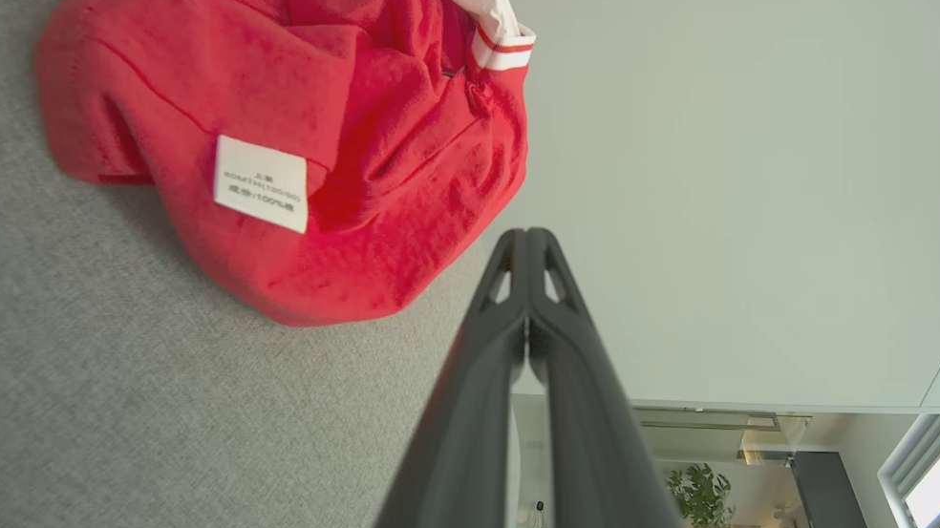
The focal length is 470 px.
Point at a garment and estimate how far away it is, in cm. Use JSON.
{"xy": [318, 137], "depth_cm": 14.5}
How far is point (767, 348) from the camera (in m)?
0.941
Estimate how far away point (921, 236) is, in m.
0.764
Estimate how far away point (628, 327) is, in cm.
95.9
